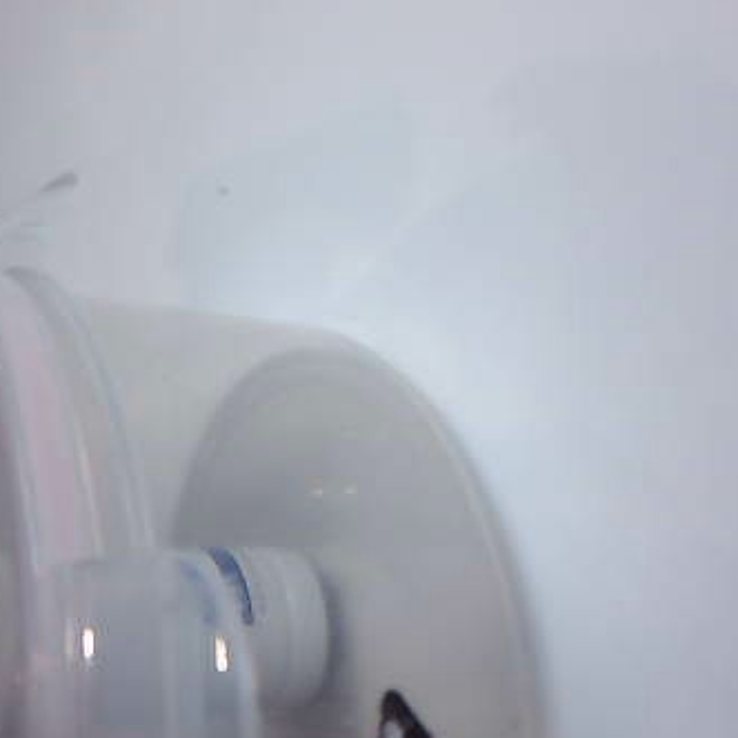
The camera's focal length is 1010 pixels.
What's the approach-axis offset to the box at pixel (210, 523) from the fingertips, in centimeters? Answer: 12.8 cm forward.
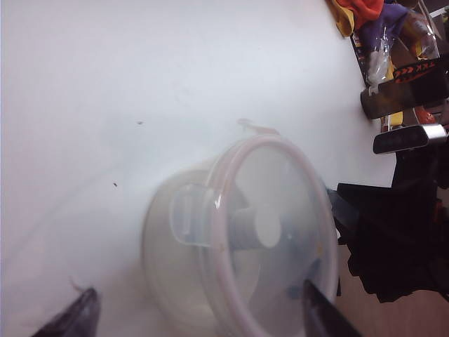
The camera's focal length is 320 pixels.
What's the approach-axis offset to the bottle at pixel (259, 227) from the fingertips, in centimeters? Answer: 12.2 cm forward.
